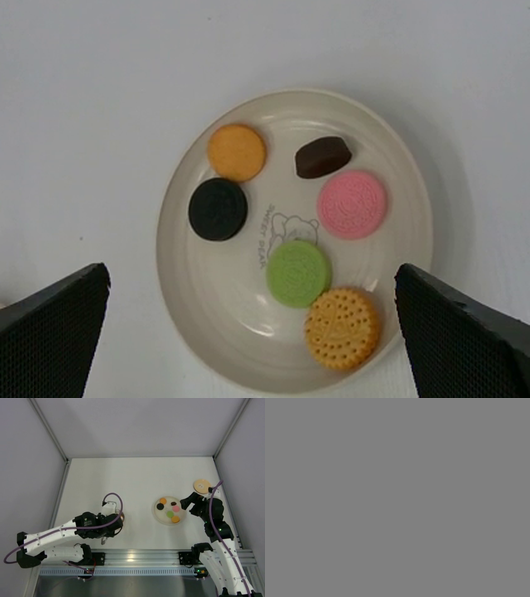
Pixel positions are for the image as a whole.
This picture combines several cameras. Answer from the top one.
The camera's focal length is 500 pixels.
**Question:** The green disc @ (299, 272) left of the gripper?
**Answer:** Nope.

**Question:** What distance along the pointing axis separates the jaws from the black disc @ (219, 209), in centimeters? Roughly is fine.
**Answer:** 14 cm.

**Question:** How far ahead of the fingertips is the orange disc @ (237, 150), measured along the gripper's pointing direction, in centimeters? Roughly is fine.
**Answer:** 18 cm.

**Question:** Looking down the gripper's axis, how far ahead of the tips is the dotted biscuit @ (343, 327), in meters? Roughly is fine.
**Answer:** 0.05 m.

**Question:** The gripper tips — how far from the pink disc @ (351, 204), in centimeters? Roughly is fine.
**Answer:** 18 cm.

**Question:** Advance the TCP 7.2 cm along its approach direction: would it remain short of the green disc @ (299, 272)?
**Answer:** Yep.

